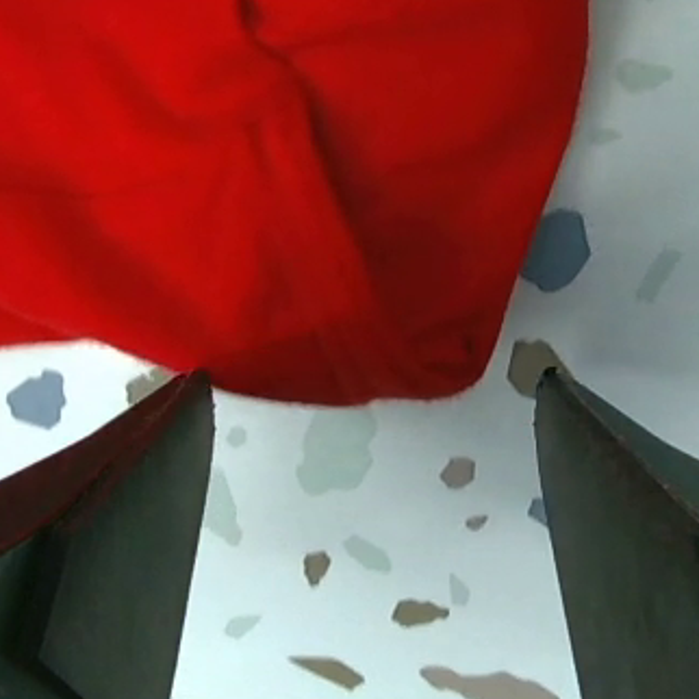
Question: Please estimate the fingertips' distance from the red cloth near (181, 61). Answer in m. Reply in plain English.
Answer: 0.066m away.

